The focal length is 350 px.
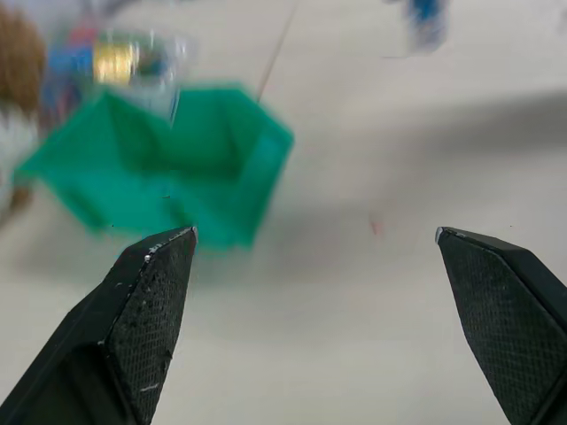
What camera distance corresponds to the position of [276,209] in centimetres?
27.2

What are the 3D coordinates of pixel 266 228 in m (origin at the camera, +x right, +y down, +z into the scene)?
(-0.013, 0.012, 0.261)

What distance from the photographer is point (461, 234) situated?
0.091 meters

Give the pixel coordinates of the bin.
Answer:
[159,168]

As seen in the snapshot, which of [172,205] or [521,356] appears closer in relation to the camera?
[521,356]

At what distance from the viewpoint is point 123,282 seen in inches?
2.54

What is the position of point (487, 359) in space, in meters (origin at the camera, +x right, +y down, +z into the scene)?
(0.045, 0.032, 0.076)

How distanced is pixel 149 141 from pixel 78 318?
0.937 feet

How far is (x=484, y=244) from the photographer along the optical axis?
0.080 meters

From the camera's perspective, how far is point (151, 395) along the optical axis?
6.7 centimetres

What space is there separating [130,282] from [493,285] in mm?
75

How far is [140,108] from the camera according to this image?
0.953ft

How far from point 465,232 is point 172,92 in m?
0.245

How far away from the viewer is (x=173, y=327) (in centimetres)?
7.8

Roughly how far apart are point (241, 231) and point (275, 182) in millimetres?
58

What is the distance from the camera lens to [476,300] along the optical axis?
0.082 m

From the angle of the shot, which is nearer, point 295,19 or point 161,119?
point 161,119

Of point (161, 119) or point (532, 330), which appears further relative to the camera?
point (161, 119)
